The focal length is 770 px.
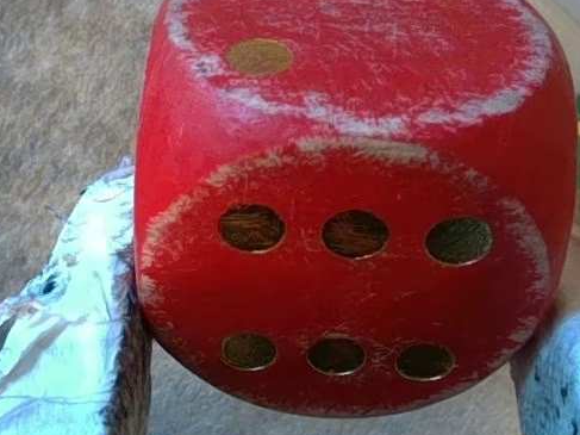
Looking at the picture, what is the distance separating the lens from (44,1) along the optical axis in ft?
1.49

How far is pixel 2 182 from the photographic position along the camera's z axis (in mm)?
480

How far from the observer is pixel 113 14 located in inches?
18.00

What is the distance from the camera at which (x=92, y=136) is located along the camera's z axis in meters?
0.47
